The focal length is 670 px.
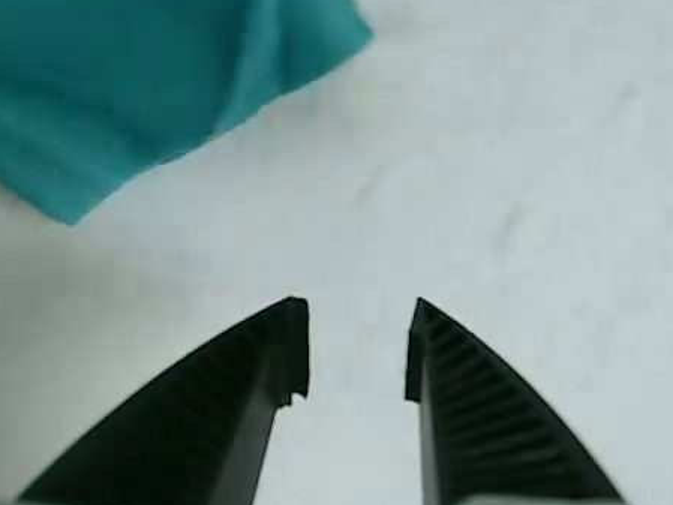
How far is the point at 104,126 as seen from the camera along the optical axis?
168mm

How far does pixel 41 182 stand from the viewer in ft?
0.54

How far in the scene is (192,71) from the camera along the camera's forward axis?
0.552 feet

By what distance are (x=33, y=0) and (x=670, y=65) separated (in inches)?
6.59

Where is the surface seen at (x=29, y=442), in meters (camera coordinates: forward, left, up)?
(0.176, 0.078, -0.048)

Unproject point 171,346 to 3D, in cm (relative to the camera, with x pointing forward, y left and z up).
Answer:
(17.7, 4.3, -2.4)

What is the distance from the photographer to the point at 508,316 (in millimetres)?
187

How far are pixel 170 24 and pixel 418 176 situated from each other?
74 millimetres

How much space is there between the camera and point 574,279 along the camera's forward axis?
18.8 centimetres

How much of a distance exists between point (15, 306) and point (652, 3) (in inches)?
7.32

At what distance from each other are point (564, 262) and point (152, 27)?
4.93 inches

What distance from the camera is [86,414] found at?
177 millimetres

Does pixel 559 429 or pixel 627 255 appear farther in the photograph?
pixel 627 255

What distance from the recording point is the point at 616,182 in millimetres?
186

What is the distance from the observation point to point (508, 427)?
0.318 ft

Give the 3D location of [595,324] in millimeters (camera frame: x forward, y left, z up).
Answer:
(190, -73, -20)

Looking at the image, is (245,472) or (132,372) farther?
(132,372)

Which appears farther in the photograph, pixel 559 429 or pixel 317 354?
pixel 317 354

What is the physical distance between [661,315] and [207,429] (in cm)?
14.5

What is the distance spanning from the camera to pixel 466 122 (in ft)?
0.59

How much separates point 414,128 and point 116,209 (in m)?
0.08
